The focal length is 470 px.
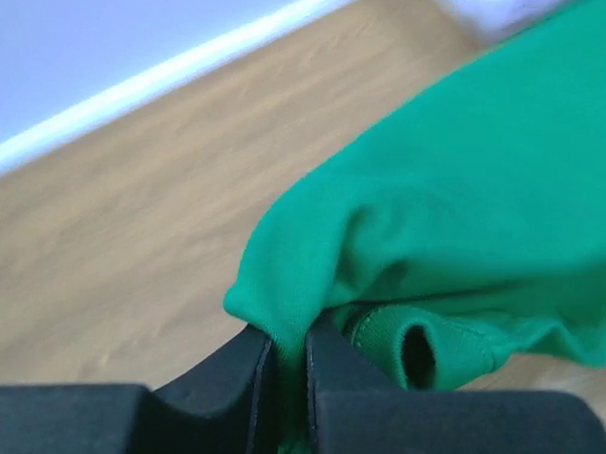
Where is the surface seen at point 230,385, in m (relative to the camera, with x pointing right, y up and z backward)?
(-0.012, -0.026, -0.077)

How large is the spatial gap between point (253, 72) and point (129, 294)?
0.31m

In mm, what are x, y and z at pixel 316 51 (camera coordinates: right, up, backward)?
(17, 220, -598)

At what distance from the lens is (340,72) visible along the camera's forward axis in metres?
0.57

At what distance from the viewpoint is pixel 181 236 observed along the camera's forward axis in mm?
513

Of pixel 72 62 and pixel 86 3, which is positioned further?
pixel 72 62

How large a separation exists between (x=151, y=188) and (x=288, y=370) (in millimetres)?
498

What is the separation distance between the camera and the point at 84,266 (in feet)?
1.71

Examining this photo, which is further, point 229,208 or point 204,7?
point 204,7

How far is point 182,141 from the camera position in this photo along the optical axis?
0.57 metres

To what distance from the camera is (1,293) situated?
527 millimetres

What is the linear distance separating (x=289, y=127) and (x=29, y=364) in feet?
1.23

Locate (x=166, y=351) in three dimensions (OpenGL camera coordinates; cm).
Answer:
(-13.2, -12.1, -45.6)

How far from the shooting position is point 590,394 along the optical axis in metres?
0.37

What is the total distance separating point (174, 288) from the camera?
0.49 metres

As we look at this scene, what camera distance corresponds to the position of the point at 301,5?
64.0 centimetres

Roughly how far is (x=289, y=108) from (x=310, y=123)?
0.117 ft

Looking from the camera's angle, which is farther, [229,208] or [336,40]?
[336,40]

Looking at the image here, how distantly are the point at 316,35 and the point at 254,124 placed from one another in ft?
0.50

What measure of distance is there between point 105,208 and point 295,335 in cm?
50.1

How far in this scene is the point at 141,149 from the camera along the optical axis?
58.2cm
